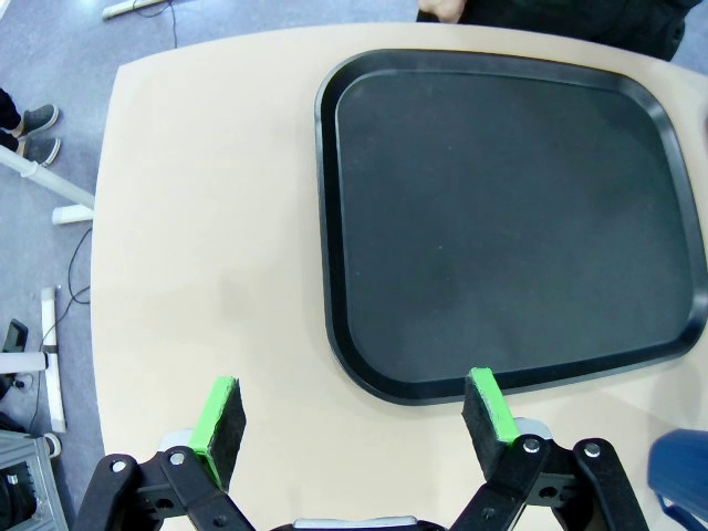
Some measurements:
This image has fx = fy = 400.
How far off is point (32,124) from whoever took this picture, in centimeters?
115.6 centimeters

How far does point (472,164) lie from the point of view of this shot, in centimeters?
28.4 centimeters

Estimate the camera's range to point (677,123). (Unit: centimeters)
30.3 centimeters

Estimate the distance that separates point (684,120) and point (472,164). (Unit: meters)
0.285 meters

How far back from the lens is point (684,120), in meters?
0.305 meters

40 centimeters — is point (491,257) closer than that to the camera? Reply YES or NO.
YES

